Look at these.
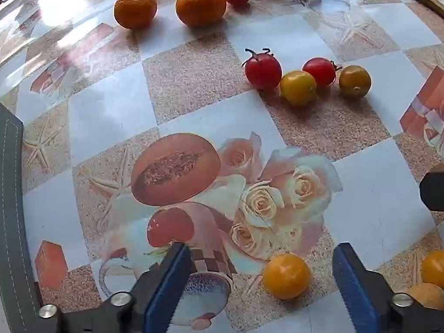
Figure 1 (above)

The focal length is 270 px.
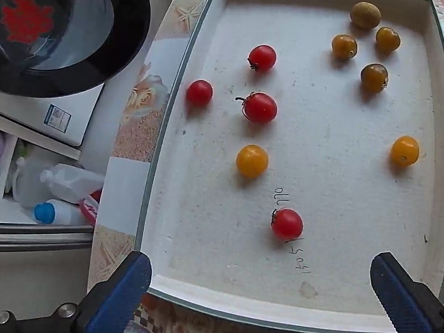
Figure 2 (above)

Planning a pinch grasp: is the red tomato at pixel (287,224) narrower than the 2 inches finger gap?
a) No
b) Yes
b
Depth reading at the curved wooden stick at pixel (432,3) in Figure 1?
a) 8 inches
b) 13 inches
a
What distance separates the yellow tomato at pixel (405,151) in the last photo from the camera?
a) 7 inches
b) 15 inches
a
